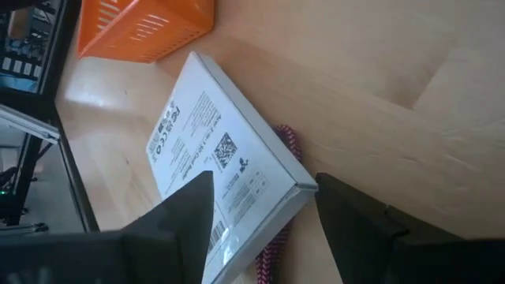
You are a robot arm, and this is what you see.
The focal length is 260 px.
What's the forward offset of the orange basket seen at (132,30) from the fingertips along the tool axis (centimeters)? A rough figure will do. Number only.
9
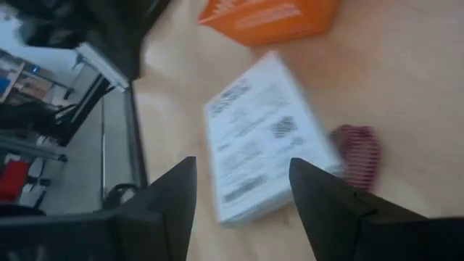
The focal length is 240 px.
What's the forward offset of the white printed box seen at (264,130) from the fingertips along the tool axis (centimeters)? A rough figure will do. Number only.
5
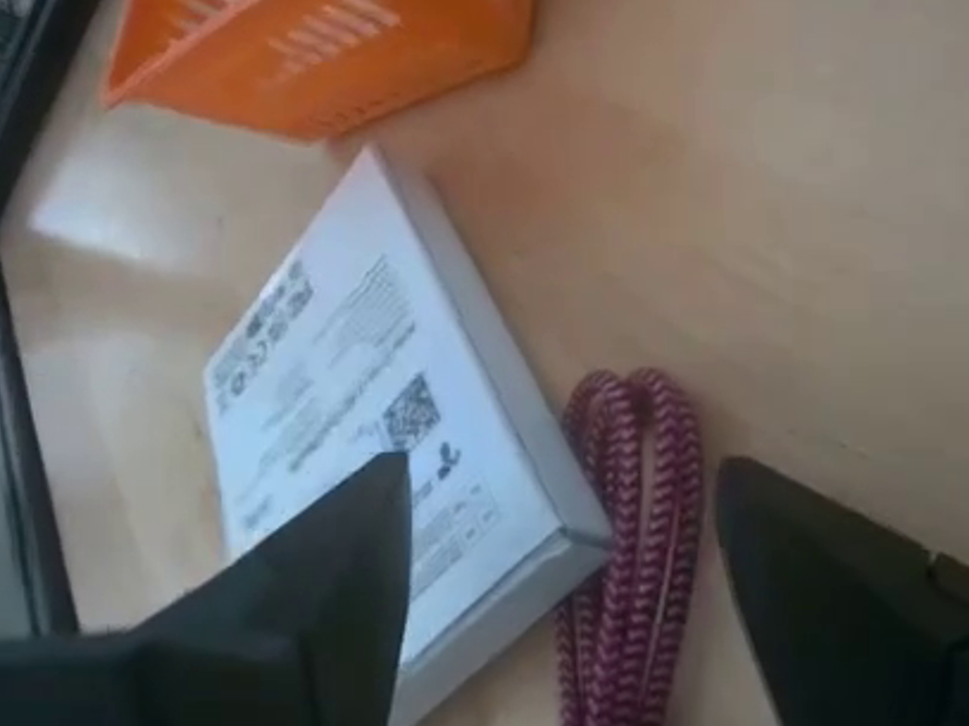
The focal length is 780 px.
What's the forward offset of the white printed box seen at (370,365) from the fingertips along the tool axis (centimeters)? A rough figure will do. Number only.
4
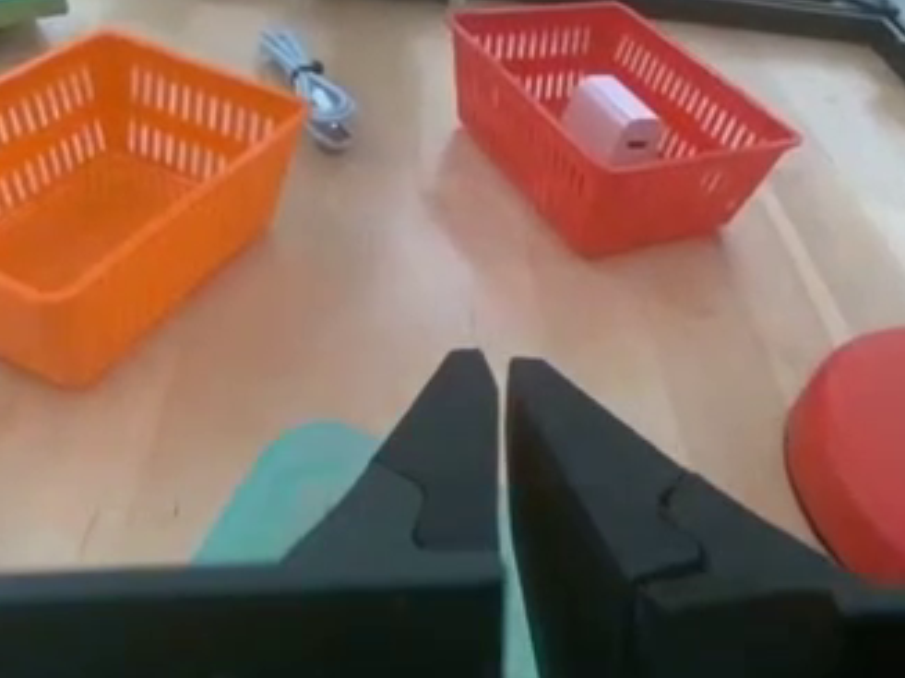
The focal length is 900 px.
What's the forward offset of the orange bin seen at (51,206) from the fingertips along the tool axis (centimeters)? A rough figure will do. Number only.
28
